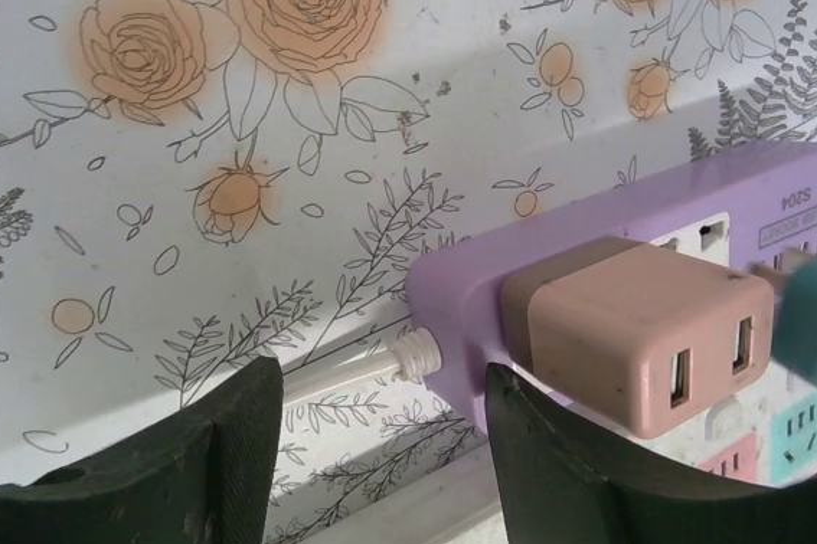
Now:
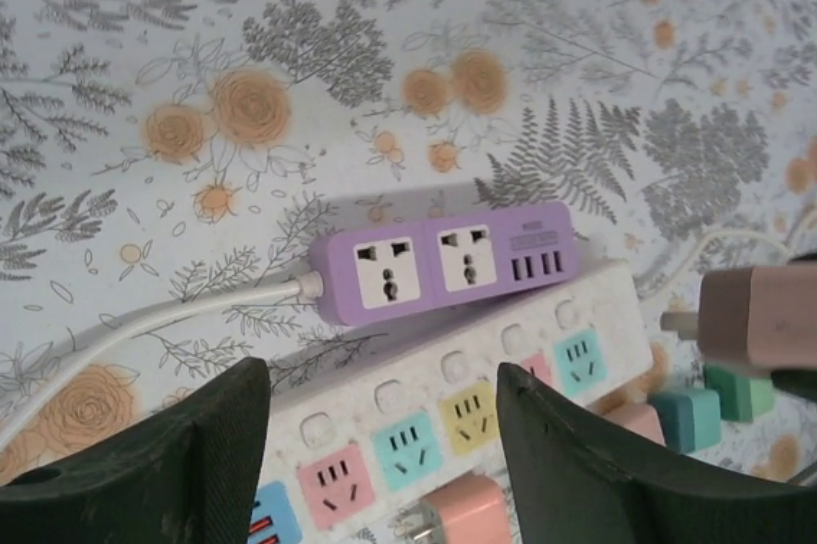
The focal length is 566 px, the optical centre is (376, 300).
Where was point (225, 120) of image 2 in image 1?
[254, 20]
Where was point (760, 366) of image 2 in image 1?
moved
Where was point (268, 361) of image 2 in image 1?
[332, 466]
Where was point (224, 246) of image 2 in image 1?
[255, 286]
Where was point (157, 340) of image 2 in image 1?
hidden
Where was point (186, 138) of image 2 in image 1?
[171, 66]
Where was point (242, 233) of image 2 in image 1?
[289, 258]
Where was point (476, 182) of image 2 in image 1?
[691, 136]
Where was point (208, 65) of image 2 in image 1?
out of view
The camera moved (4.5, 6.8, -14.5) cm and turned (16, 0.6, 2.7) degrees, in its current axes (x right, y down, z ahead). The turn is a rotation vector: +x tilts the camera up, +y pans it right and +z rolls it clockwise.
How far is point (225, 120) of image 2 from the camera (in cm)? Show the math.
In image 1: (254, 20)
Lens distortion: small
Corrected for the turn = (254, 20) rotated by (-16, -0.6, -2.7) degrees = (250, 202)
Shift in y = 202 - 120 = 82 px
Pixels from centre = 202 - 300 = -98 px
Depth = (focal length * move down - pixels from centre * move ahead) / shift = (566 * 6.8 - (-98) * (-14.5)) / 82 = (3848.8 - 1421) / 82 = 2427.8 / 82 = 29.6 cm
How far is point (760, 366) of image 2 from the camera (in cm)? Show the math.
In image 1: it moved, so can't triangulate
Estimated depth: about 14.7 cm
